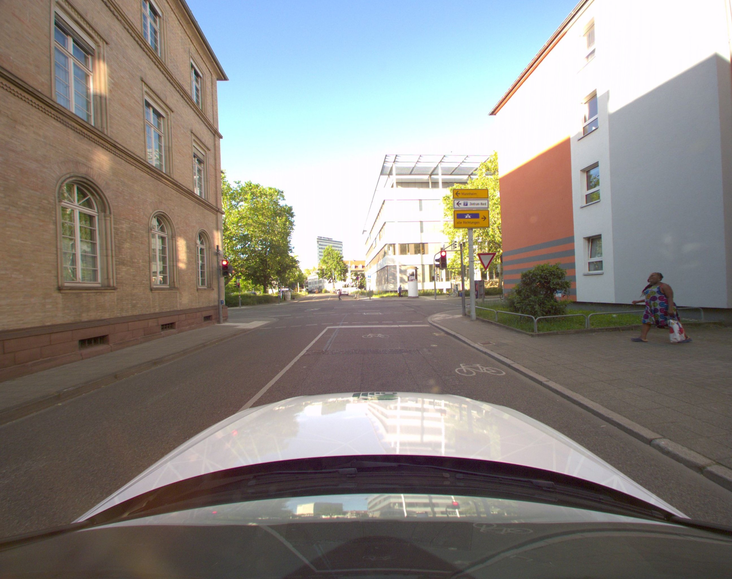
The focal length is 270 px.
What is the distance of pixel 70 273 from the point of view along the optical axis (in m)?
6.96

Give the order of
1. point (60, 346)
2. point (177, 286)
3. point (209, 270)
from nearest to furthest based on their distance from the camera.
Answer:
point (60, 346)
point (177, 286)
point (209, 270)

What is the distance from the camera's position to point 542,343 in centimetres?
670

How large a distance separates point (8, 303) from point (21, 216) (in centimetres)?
178

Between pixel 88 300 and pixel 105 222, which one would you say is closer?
pixel 88 300

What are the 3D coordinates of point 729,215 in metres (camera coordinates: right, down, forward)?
(9.46, -1.88, 7.23)

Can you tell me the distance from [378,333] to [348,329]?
160 cm

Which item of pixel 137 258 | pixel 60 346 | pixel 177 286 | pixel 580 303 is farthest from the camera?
pixel 580 303

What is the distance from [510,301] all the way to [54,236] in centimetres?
1404

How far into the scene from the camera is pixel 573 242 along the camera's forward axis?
11870 millimetres

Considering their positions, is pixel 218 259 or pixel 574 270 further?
pixel 218 259

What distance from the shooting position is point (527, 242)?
14.8 m

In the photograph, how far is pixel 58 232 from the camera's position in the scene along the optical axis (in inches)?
251

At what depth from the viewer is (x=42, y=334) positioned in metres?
5.91

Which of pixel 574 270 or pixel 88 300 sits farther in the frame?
pixel 574 270

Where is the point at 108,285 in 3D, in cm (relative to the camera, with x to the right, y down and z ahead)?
(-745, -6, 778)

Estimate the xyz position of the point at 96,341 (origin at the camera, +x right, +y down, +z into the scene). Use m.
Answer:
(-7.48, 1.44, 7.45)

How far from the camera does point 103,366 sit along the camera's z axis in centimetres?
616

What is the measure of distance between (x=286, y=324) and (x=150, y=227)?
6.55 meters

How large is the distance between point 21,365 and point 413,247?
45396mm

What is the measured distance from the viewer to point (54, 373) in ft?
18.5

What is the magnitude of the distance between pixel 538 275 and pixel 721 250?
4316 millimetres

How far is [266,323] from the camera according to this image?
14285mm
